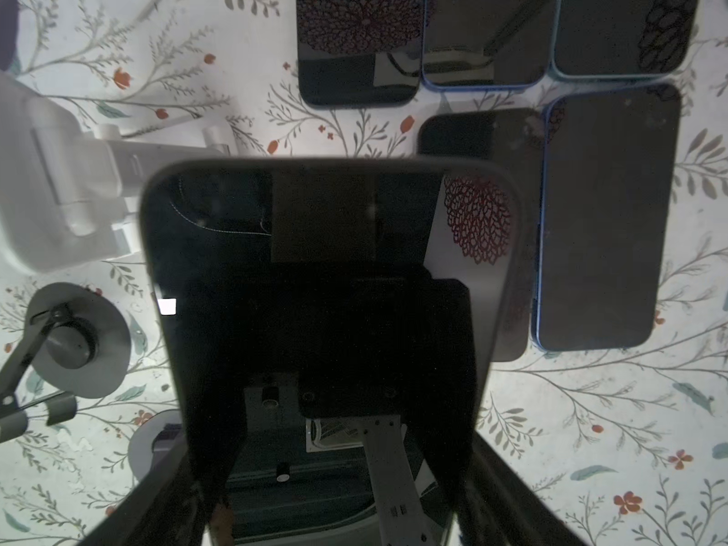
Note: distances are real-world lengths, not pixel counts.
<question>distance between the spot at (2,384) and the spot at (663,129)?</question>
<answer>401 mm</answer>
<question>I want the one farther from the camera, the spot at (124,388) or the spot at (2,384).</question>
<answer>The spot at (124,388)</answer>
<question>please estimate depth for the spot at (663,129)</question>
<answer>188 mm</answer>
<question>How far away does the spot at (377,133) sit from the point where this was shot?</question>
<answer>189 mm</answer>
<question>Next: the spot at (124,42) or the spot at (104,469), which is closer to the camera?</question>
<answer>The spot at (124,42)</answer>
